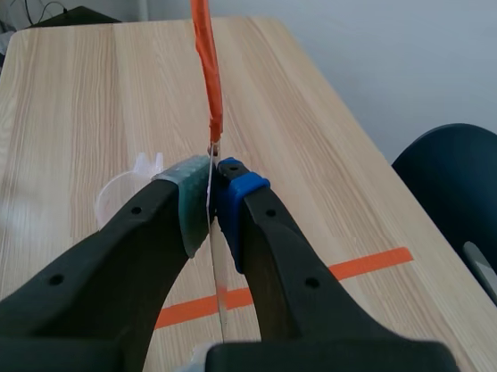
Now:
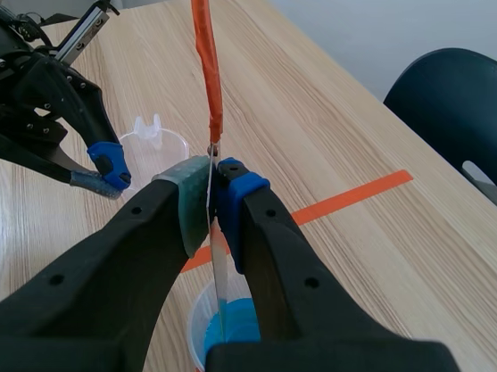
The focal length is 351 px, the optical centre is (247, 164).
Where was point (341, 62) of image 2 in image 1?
[356, 102]
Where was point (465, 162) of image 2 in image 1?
[466, 243]
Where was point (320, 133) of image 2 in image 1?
[325, 192]
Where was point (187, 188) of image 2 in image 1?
on the gripper
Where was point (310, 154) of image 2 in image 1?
[311, 214]
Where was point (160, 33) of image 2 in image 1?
[179, 53]
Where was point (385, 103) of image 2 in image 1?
[394, 167]
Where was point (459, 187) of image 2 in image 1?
[459, 277]
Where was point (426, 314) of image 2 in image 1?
out of view
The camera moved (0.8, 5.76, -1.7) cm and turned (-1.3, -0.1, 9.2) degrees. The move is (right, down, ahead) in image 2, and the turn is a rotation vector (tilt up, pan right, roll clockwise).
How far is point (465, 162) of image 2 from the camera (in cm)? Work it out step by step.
In image 1: (466, 243)
Lens distortion: small
Without the rotation = (466, 243) rotated by (1.3, 0.1, -9.2) degrees = (475, 199)
Disparity in y = 199 - 162 = 37 px
Pixels from centre = 199 - 164 = 35 px
Depth = (focal length * move down - pixels from centre * move ahead) / disparity = (351 * 5.76 - 35 * (-1.7)) / 37 = (2021.76 - (-59.5)) / 37 = 2081.26 / 37 = 56.3 cm
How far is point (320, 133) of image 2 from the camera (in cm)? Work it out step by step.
In image 1: (325, 192)
Lens distortion: small
Without the rotation = (325, 192) rotated by (1.3, 0.1, -9.2) degrees = (328, 171)
Disparity in y = 171 - 133 = 38 px
Pixels from centre = 171 - 164 = 7 px
Depth = (focal length * move down - pixels from centre * move ahead) / disparity = (351 * 5.76 - 7 * (-1.7)) / 38 = (2021.76 - (-11.9)) / 38 = 2033.66 / 38 = 53.5 cm
